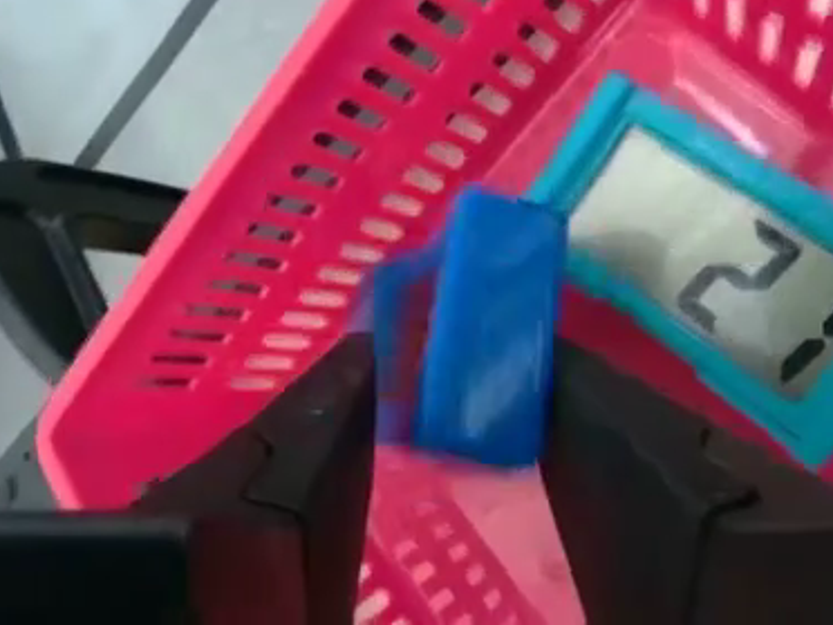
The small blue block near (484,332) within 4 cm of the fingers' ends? yep
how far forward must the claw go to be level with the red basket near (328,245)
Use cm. 3.0 cm
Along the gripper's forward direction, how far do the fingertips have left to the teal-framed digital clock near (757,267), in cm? 1.0 cm
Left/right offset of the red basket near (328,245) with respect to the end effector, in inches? 0.8 in to the left
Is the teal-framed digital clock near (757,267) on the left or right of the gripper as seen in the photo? right
